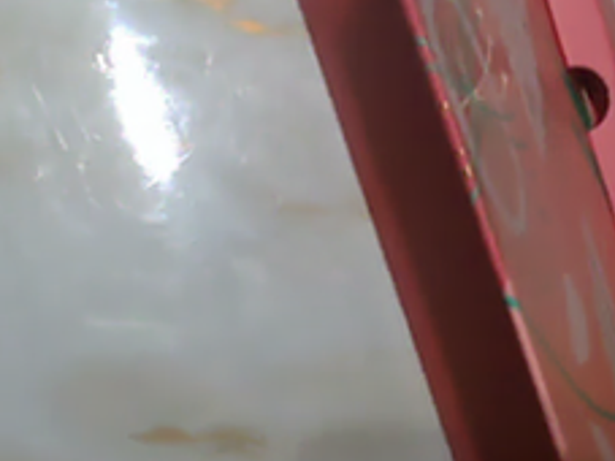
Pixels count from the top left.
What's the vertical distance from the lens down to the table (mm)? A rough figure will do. 431 millimetres
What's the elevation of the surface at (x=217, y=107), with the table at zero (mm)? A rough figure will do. 0 millimetres
